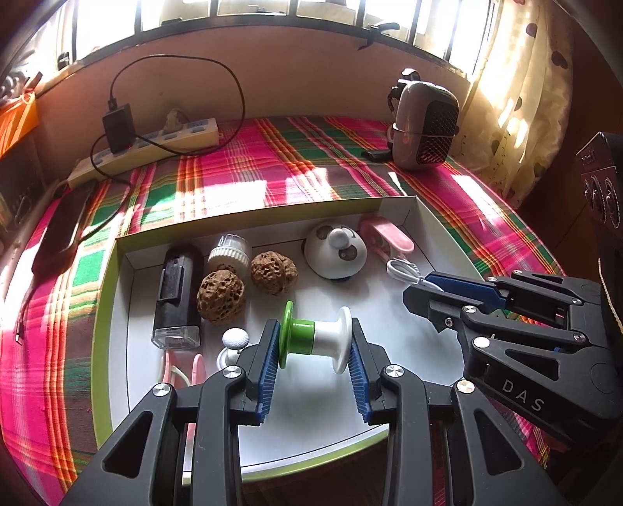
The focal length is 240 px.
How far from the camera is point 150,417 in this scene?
52 mm

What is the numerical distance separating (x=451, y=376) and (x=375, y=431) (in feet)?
0.212

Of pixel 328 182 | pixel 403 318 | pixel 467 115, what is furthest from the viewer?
pixel 467 115

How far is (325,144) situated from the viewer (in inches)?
12.87

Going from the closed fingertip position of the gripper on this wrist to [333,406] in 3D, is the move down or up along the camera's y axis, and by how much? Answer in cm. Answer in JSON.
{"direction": "down", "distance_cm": 4.3}

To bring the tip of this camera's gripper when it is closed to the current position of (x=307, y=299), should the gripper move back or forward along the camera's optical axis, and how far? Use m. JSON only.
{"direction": "forward", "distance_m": 0.025}

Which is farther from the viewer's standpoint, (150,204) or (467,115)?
(467,115)

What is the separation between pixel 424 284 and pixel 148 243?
0.615 feet

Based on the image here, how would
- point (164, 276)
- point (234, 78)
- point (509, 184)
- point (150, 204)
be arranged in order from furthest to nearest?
point (509, 184), point (234, 78), point (150, 204), point (164, 276)

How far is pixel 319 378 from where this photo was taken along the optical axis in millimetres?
124

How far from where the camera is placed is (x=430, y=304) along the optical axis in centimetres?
12.0

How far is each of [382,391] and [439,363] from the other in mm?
88

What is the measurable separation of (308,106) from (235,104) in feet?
0.483

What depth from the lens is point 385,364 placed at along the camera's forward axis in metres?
0.084

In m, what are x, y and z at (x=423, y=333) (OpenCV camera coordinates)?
(0.077, 0.047, 0.147)

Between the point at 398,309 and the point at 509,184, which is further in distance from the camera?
the point at 509,184

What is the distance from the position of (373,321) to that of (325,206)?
8.7 centimetres

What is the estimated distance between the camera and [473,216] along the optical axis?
258 millimetres

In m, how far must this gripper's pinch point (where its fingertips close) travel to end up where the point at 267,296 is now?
0.038

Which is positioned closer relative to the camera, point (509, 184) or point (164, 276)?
point (164, 276)

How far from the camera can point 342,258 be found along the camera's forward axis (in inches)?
6.21

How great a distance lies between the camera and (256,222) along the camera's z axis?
6.28 inches

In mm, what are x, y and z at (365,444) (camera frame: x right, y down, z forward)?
(21, 71, 74)

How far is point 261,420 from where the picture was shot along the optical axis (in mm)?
66

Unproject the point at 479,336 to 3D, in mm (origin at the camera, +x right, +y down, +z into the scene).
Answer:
(74, 32, 84)

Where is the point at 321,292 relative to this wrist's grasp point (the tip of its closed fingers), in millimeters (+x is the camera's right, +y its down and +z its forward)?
(7, -16, 29)

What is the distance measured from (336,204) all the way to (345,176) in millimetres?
113
